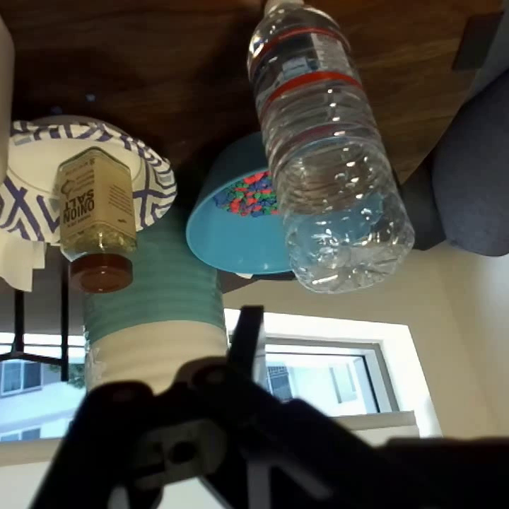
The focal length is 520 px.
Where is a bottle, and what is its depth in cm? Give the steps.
Pixel: (93, 175)
Edge pixels: (60, 222), (134, 218)
Size in pixels = √((134 - 60)² + (222 - 218)²) = 74 px
Physical size ≈ 5.3 cm
Depth = focal length × physical size / size in pixels = 520 × 5.3 / 74 = 37.2 cm
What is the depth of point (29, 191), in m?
0.395
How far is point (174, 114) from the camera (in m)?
0.384
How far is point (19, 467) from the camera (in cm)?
80.5
